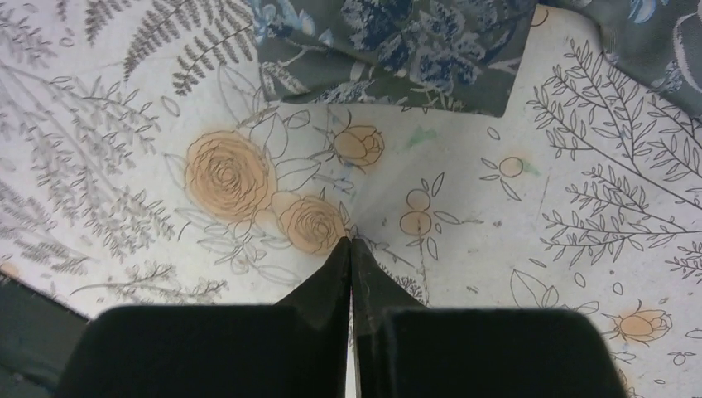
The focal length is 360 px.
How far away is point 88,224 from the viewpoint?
0.551ft

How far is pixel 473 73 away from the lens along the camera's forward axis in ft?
0.314

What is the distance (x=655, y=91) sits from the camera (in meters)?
0.119

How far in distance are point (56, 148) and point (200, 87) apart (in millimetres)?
76

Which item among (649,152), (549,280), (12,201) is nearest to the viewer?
(649,152)

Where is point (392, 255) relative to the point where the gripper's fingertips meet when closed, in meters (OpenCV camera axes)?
(0.017, 0.004, 0.004)

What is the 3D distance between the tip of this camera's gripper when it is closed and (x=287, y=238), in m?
0.029

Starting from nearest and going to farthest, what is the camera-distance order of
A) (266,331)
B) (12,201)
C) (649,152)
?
(266,331) < (649,152) < (12,201)

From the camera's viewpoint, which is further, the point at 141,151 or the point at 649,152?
the point at 141,151

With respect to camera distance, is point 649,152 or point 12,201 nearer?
point 649,152

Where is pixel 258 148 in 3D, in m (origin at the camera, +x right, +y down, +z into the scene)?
(-0.039, -0.022, 0.144)

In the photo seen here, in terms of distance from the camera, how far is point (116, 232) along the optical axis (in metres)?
0.167

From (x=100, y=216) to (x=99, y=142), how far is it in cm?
3.6

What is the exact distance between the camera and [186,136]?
0.147 m

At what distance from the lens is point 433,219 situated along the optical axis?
0.145 meters

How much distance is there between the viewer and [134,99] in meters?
0.144

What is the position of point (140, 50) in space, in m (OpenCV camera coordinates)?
(-0.083, -0.059, 0.137)

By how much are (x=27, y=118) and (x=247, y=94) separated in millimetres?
101

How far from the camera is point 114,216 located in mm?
164

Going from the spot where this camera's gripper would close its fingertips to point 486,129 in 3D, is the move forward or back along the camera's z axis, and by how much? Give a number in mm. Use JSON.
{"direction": "back", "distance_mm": 19}

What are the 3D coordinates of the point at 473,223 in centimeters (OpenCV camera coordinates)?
(4.8, 0.8, 14.3)

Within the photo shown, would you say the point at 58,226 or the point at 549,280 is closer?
the point at 549,280

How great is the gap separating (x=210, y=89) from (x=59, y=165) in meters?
0.084

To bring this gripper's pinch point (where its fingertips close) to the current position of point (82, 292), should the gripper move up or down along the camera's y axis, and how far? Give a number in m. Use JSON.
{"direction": "down", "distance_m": 0.028}

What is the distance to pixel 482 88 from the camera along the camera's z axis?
0.098m

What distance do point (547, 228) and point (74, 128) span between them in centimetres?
20.1

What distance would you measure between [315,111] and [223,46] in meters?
0.042
